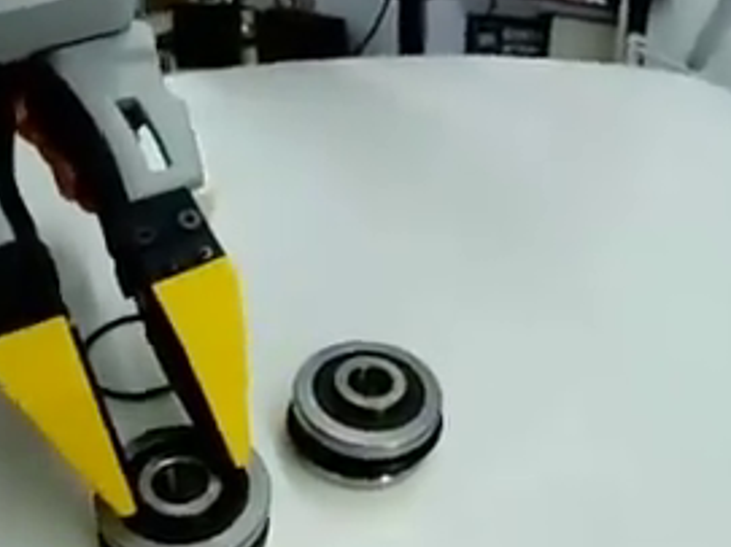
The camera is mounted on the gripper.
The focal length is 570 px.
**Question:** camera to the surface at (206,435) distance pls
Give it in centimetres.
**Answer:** 12.9

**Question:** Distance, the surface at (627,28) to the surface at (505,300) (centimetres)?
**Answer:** 200.4

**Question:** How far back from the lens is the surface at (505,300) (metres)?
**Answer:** 0.225

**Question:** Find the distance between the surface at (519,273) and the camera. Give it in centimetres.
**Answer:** 24.3

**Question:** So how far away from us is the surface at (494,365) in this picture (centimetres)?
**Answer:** 19.4

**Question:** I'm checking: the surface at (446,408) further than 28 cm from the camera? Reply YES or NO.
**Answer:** NO

